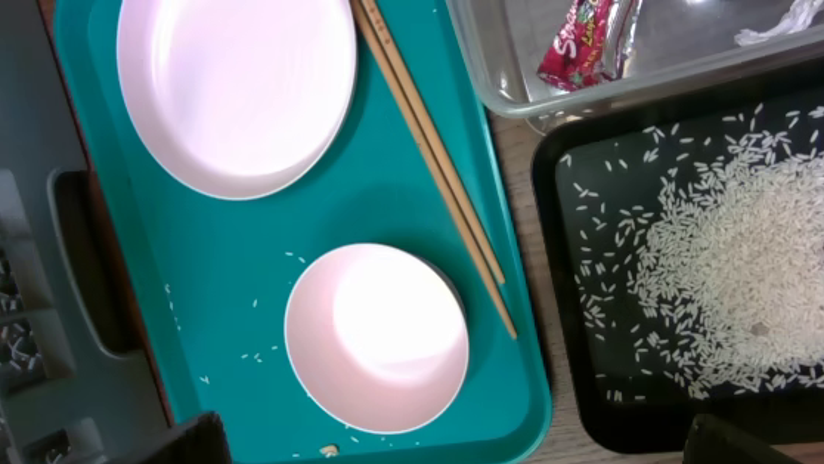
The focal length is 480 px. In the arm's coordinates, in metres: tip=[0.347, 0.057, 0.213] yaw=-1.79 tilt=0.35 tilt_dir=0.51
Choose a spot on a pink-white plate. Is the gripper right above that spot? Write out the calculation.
Pink-white plate: pixel (374, 318)
Spot straight below the gripper: (538, 264)
Offset right in the picture ≈ -0.110 m
Offset up in the picture ≈ -0.043 m
Picture right, in the arm's axes = (cos(yaw), sin(yaw)) = (cos(-1.79), sin(-1.79)) = (-0.217, -0.976)
Picture up, in the arm's axes = (-sin(yaw), cos(yaw)) = (0.976, -0.217)
Move = offset right * picture right + offset up * picture up = -0.110 * (-0.217, -0.976) + (-0.043) * (0.976, -0.217) = (-0.018, 0.117) m
New position = tip + move = (0.347, 0.057) + (-0.018, 0.117) = (0.329, 0.174) m
Distance to move = sqrt((-0.018)^2 + 0.117^2) = 0.118 m
Lined up (within 0.02 m)? 0.118 >= 0.02, so no
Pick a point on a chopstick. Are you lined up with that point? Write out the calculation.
Chopstick: pixel (446, 191)
Spot straight below the gripper: (538, 264)
Offset right in the picture ≈ -0.058 m
Offset up in the picture ≈ 0.044 m
Picture right, in the arm's axes = (cos(yaw), sin(yaw)) = (cos(-1.79), sin(-1.79)) = (-0.217, -0.976)
Picture up, in the arm's axes = (-sin(yaw), cos(yaw)) = (0.976, -0.217)
Move = offset right * picture right + offset up * picture up = -0.058 * (-0.217, -0.976) + 0.044 * (0.976, -0.217) = (0.056, 0.047) m
New position = tip + move = (0.347, 0.057) + (0.056, 0.047) = (0.403, 0.104) m
Distance to move = sqrt(0.056^2 + 0.047^2) = 0.073 m
Lined up (within 0.02 m)? 0.073 >= 0.02, so no
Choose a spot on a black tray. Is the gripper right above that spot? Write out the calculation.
Black tray: pixel (804, 414)
Spot straight below the gripper: (538, 264)
Offset right in the picture ≈ 0.153 m
Offset up in the picture ≈ -0.078 m
Picture right, in the arm's axes = (cos(yaw), sin(yaw)) = (cos(-1.79), sin(-1.79)) = (-0.217, -0.976)
Picture up, in the arm's axes = (-sin(yaw), cos(yaw)) = (0.976, -0.217)
Move = offset right * picture right + offset up * picture up = 0.153 * (-0.217, -0.976) + (-0.078) * (0.976, -0.217) = (-0.109, -0.132) m
New position = tip + move = (0.347, 0.057) + (-0.109, -0.132) = (0.238, -0.075) m
Distance to move = sqrt((-0.109)^2 + (-0.132)^2) = 0.171 m
Lined up (within 0.02 m)? 0.171 >= 0.02, so no
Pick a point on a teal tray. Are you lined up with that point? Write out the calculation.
Teal tray: pixel (207, 246)
Spot straight below the gripper: (538, 264)
Offset right in the picture ≈ -0.249 m
Offset up in the picture ≈ 0.002 m
Picture right, in the arm's axes = (cos(yaw), sin(yaw)) = (cos(-1.79), sin(-1.79)) = (-0.217, -0.976)
Picture up, in the arm's axes = (-sin(yaw), cos(yaw)) = (0.976, -0.217)
Move = offset right * picture right + offset up * picture up = -0.249 * (-0.217, -0.976) + 0.002 * (0.976, -0.217) = (0.056, 0.243) m
New position = tip + move = (0.347, 0.057) + (0.056, 0.243) = (0.403, 0.300) m
Distance to move = sqrt(0.056^2 + 0.243^2) = 0.249 m
Lined up (within 0.02 m)? 0.249 >= 0.02, so no
